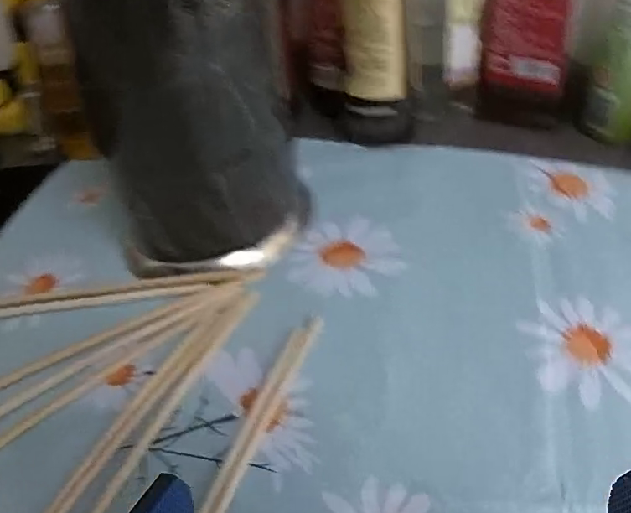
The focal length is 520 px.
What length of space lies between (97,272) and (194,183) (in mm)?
98

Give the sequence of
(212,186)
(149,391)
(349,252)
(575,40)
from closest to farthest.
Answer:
(149,391) → (212,186) → (349,252) → (575,40)

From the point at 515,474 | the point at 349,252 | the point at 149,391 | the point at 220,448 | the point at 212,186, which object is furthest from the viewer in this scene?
the point at 349,252

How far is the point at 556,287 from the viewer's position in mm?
244

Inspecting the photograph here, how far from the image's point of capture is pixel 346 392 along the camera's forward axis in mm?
210

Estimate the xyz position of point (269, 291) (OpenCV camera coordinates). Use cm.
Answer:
(-2.3, 1.7, 26.2)

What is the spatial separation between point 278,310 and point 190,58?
12.5cm

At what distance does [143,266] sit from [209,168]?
0.077 m

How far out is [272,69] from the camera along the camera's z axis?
0.234m

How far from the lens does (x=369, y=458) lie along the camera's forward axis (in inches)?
7.34

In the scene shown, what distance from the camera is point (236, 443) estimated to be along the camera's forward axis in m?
0.197

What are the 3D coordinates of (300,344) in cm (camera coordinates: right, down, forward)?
(-0.7, 4.0, 23.3)

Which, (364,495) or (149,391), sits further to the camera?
(149,391)

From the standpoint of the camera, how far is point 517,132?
371 mm

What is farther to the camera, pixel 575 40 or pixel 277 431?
pixel 575 40

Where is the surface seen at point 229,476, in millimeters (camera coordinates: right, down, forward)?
(-36, 84, 186)

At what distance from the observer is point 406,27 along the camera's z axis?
1.026 ft

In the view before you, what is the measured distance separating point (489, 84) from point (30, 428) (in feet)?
1.229

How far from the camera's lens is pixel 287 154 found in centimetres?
27.1

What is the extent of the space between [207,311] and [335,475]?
0.109 m

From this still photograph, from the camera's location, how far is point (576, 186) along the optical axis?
1.014 feet

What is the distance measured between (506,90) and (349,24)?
13.3cm

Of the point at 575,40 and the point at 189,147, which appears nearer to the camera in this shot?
the point at 189,147
